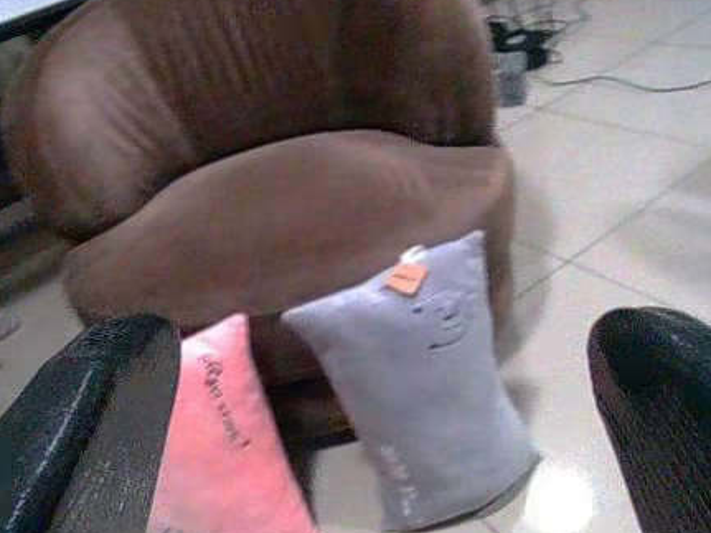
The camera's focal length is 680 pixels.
As for the spot at 652,444 and the spot at 244,446, the farther away is the spot at 244,446.
Of the spot at 487,349 and the spot at 433,88, the shallower in depth is the spot at 487,349.
The spot at 541,466 lies at roughly 1037 mm from the camera.
The distance between the lens and the spot at 357,528 is 1009 mm.
distance from the spot at 487,349 to the spot at 244,446 is roughly 360 mm
The distance between the camera and the spot at 63,25 comes out to 1223 mm.
